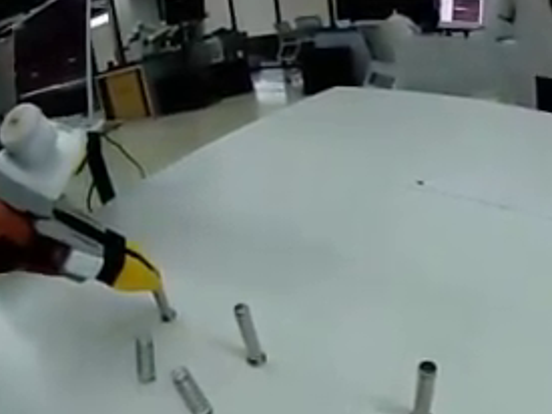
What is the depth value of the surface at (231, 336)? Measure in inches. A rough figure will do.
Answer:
The surface at (231, 336) sits about 15 in away.
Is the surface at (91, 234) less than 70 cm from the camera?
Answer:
yes
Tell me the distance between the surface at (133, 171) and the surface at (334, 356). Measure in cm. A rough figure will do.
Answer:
Best guess: 331 cm.
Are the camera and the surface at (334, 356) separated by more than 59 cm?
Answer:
no
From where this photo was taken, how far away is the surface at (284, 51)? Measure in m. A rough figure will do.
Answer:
5.44 m or so.
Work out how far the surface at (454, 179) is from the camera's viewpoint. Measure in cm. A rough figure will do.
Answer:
Maybe 60 cm.
